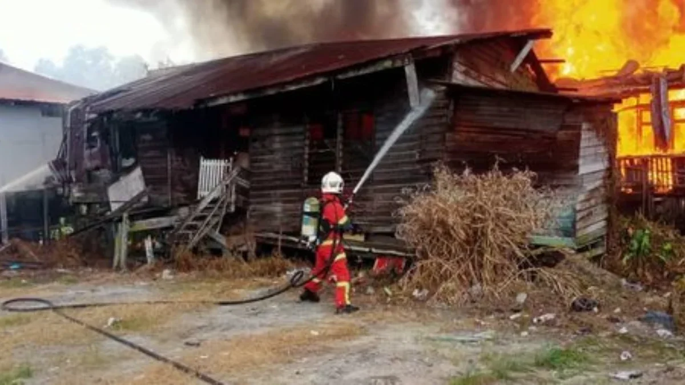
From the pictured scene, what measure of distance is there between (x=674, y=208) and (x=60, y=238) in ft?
44.7

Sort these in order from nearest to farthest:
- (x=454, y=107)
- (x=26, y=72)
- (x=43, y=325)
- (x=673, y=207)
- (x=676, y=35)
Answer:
1. (x=43, y=325)
2. (x=454, y=107)
3. (x=673, y=207)
4. (x=676, y=35)
5. (x=26, y=72)

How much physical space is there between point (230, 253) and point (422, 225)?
508 cm

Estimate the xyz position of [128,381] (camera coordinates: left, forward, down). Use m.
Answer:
(1.77, 5.82, 1.57)

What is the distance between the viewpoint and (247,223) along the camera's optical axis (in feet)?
44.7

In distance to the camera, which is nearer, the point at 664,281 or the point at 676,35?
the point at 664,281

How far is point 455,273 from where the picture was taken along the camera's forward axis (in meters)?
8.95

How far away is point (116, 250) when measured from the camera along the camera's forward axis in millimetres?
13836

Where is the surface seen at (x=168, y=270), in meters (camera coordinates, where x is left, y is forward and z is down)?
(3.15, 12.75, 1.42)

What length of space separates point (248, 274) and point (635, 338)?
6757 millimetres

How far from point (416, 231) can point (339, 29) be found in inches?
688

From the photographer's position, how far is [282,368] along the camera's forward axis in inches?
241

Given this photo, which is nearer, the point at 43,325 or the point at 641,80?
the point at 43,325

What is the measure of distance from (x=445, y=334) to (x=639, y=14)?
56.1ft

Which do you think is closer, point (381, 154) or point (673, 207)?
point (381, 154)

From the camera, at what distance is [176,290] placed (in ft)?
35.6

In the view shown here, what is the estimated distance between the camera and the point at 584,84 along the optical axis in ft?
59.5

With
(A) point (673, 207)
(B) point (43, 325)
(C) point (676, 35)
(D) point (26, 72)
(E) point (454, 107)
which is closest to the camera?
(B) point (43, 325)

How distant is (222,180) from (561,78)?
34.9ft

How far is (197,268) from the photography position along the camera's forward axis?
12.6 m

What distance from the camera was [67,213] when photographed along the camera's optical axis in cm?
1997

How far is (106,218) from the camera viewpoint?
14453 mm

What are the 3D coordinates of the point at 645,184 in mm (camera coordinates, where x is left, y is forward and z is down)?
(-6489, 15039, -171)
